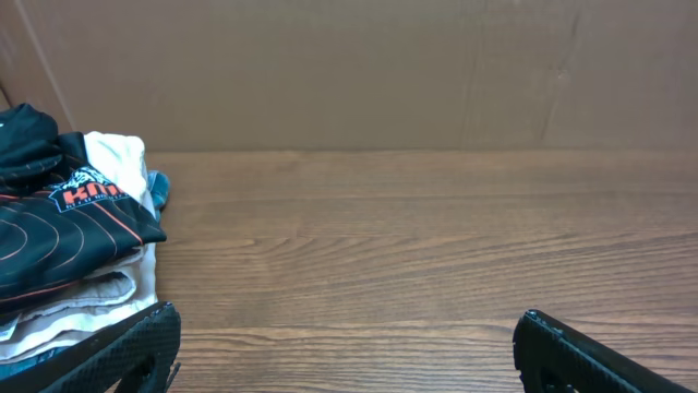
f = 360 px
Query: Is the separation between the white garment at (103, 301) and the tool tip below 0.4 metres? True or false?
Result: true
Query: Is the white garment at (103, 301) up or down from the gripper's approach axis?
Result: down
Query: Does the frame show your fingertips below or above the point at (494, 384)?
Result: above
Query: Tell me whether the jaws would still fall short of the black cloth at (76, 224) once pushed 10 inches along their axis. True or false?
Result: false
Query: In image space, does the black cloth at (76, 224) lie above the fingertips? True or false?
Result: true
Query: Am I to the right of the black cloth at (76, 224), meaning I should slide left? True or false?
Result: true
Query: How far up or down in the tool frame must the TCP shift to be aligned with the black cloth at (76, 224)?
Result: 0.051 metres down
